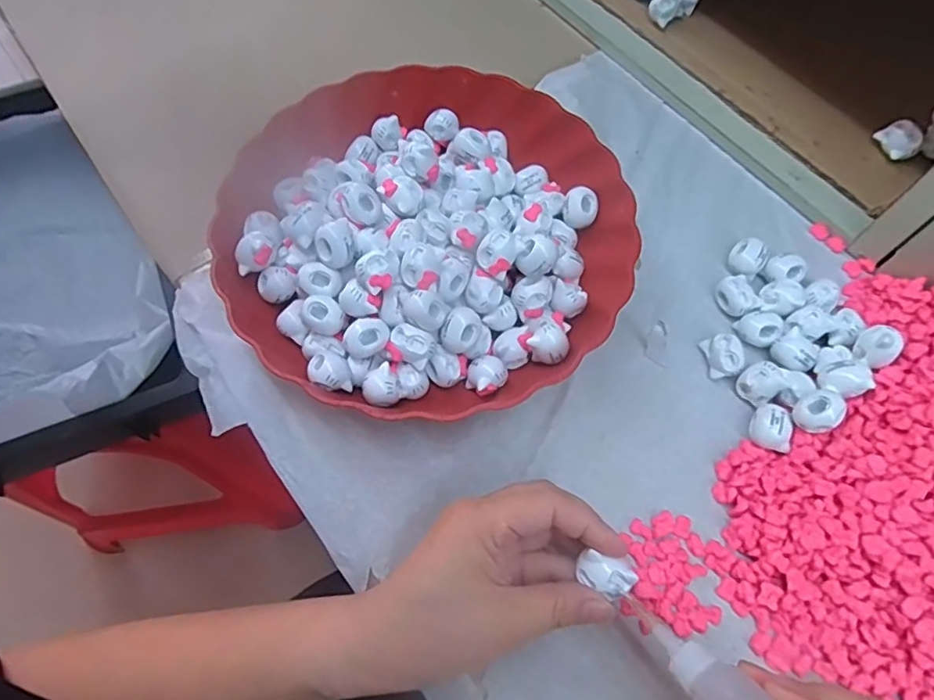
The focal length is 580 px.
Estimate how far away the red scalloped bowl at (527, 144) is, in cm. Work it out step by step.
Edges: (207, 242), (642, 242)
True size ≈ 26.6 cm
Size in the image = 642 - 207 = 435 px
Distance = focal length · true size / size in the image = 580 · 26.6 / 435 = 35.5 cm
